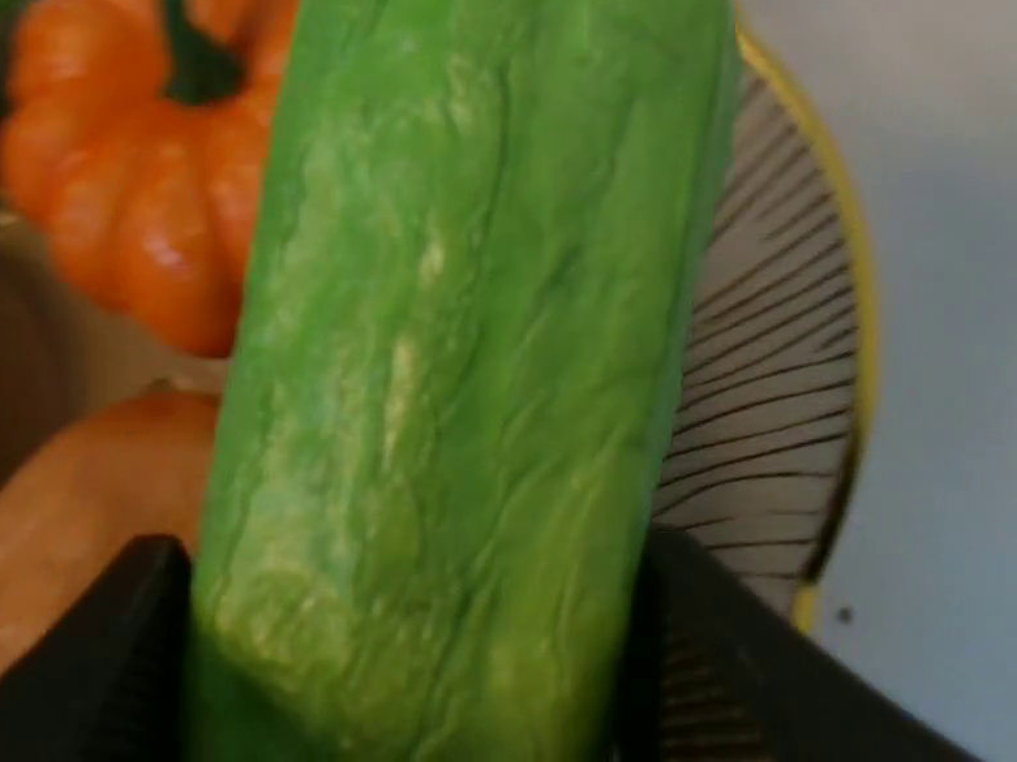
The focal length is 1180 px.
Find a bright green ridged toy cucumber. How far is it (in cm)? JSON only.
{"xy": [470, 282], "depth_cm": 9.4}
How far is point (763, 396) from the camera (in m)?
0.19
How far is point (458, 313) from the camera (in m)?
0.09
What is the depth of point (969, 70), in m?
0.24
